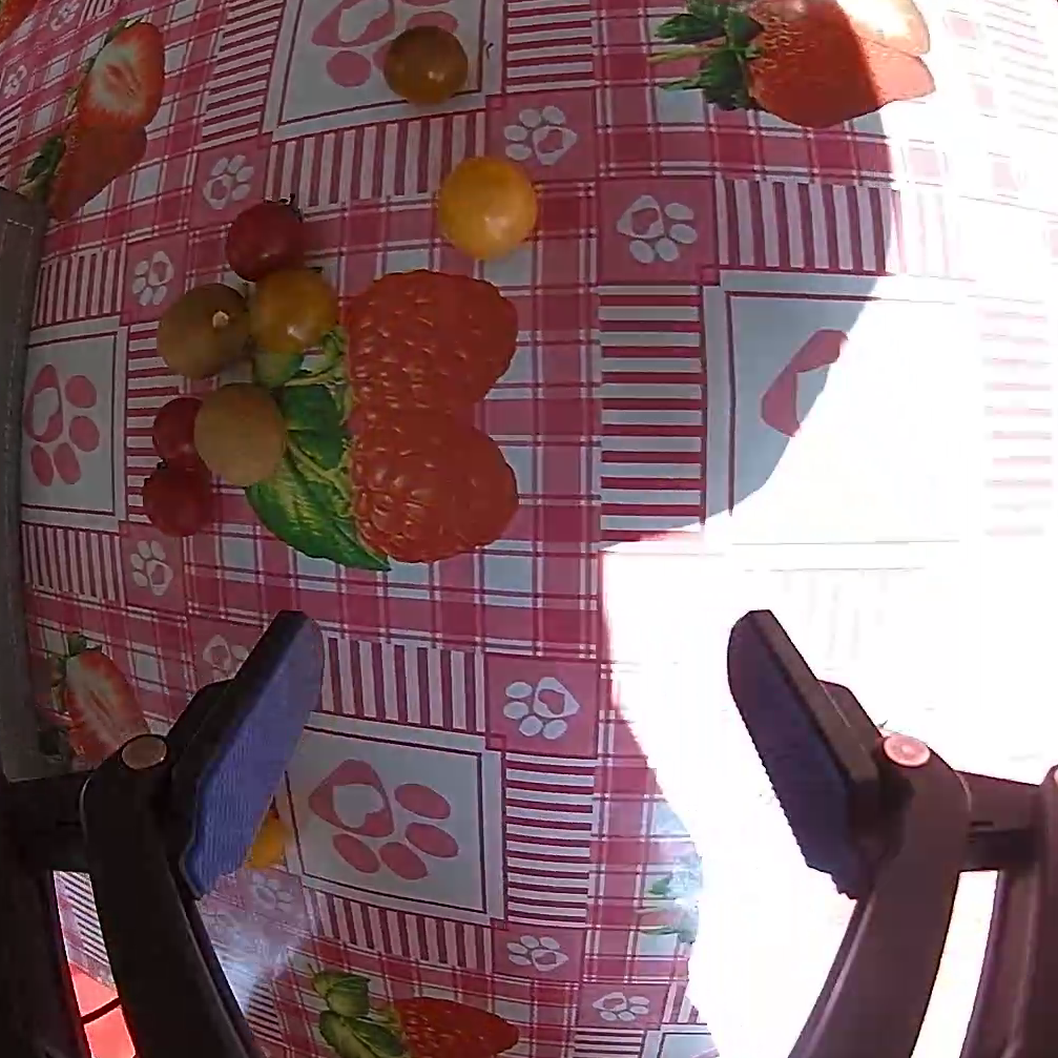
Prompt: If this photo were mirrored by mistake, on which side of the red tomato @ x=173, y=424 would the orange-yellow tomato @ x=489, y=207 appear, right or left?
Response: left

Prompt: If you scanned the image starting at its right edge, which would you reach last, the red tomato @ x=173, y=424 or the orange-yellow tomato @ x=489, y=207?
Response: the red tomato

Prompt: Which image direction, right or left, takes a centred tool away from the dark tomato @ x=267, y=235?
Response: right

Prompt: Tearing strips off a print of this image starting at its top, which of the red tomato @ x=173, y=424 or the orange-yellow tomato @ x=489, y=207 is torn away first?
Response: the orange-yellow tomato

